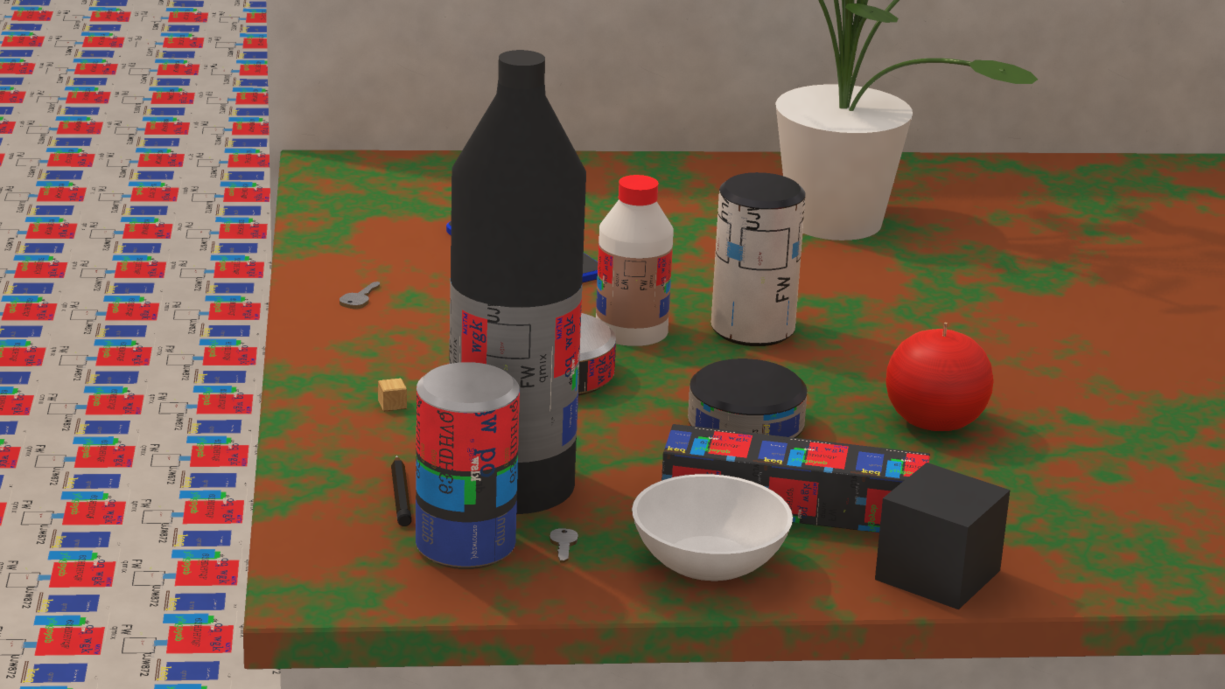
Range to the key at [563, 542]? Measure in centimetres. Tell me briefly. Answer: About 169 centimeters from the camera.
Ranking point [772, 522] and the can at [758, 259] by distance from the camera, which comes out farther? Tell me briefly. Answer: The can at [758, 259] sits farther back.
The bottle at [635, 265] is how far from the camera? Measure in centimetres. Tell me briefly. Answer: The camera is 194 centimeters from the bottle at [635, 265].
Where along the depth axis is point [1010, 605], counting from the camera? Measure in centimetres. Tell me briefly. Answer: Depth: 164 centimeters.
If I'm looking through this camera, how far away is point [1068, 445]? Measure in centimetres. Tell me briefly. Answer: It's 185 centimeters away.
Depth to point [538, 20], please. Measure in centimetres. Tell me briefly. Answer: Depth: 227 centimeters.
Distance, the bottle at [635, 265] to the key at [563, 542]? Measure in centimetres. Tell me briefly. Answer: Close to 32 centimeters.
